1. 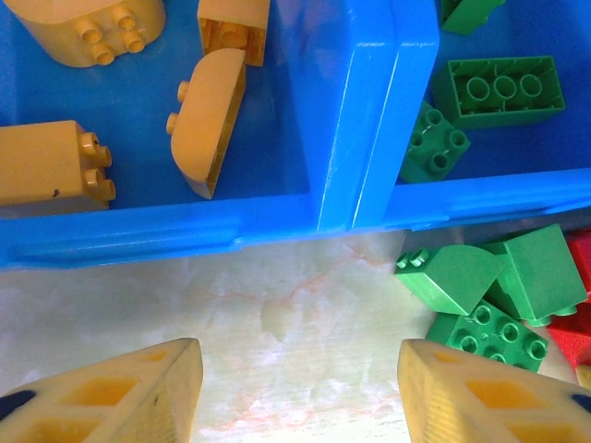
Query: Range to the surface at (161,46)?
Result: 0.189 meters
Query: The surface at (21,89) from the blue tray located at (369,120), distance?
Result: 0.176 meters
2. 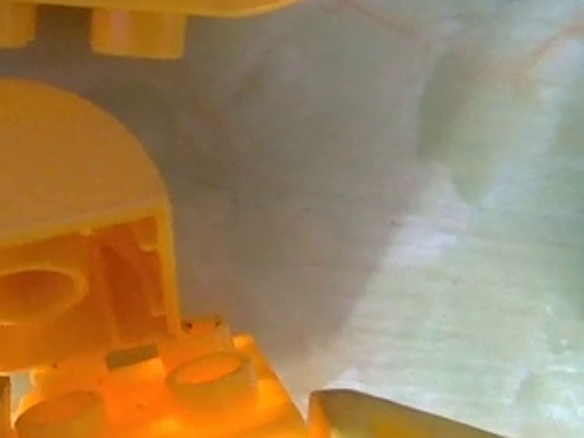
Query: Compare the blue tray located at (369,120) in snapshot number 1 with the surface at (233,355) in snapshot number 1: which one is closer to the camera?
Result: the blue tray located at (369,120) in snapshot number 1
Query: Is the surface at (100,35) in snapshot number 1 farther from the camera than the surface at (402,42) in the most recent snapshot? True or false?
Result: true
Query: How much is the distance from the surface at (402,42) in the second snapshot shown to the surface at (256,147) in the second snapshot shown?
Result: 0.025 meters
